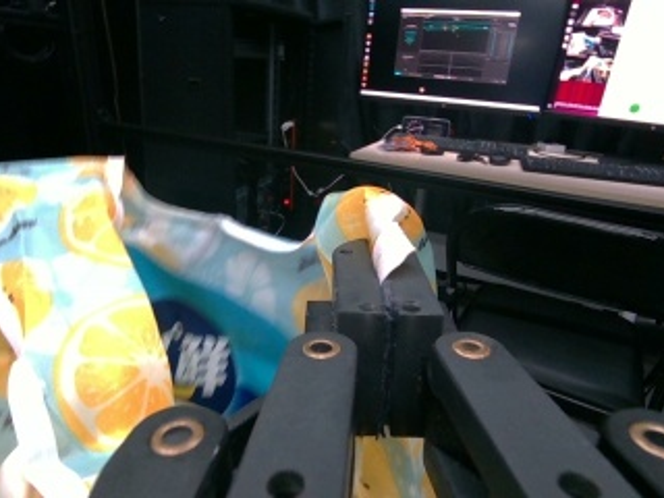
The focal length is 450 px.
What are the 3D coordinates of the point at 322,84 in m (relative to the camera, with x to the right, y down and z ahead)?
(-0.039, -0.703, 1.920)

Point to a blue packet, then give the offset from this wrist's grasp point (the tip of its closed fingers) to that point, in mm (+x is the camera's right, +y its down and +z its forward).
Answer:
[198,368], offset (-67, 45, 83)

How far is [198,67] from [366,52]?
22.62 inches

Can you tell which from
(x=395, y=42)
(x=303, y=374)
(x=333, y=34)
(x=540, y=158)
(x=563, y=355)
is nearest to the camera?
(x=303, y=374)

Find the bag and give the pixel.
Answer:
(150,320)

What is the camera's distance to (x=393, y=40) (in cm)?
151.4

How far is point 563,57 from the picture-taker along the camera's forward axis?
4.410ft

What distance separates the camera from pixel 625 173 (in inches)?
46.37

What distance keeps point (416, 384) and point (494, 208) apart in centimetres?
77.0

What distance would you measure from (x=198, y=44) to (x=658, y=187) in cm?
140.3

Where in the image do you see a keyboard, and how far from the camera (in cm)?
(609, 173), 117.2 cm

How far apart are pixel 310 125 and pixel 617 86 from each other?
117.6cm

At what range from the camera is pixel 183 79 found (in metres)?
1.51

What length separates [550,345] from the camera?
3.240 feet

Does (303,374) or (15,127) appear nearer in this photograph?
(303,374)

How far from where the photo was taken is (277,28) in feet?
6.36

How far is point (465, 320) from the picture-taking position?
3.509ft

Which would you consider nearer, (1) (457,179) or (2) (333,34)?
(1) (457,179)

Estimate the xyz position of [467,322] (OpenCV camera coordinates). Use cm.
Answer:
(32.1, 17.4, 106.3)

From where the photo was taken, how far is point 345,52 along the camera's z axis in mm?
1775
